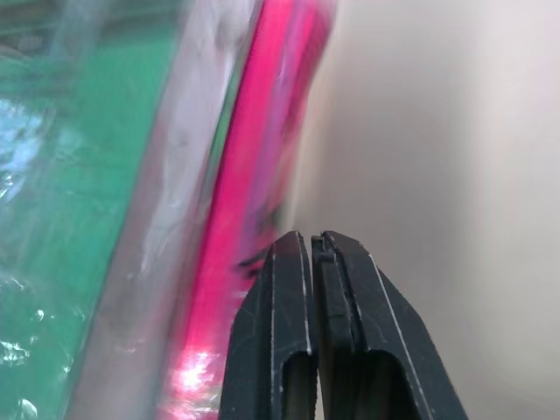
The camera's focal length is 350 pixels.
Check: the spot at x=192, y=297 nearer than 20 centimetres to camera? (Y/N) Y.
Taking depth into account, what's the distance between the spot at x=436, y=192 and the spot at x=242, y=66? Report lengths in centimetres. 8
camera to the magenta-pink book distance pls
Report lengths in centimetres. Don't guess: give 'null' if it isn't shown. 10
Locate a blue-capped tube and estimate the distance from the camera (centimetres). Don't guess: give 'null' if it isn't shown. null
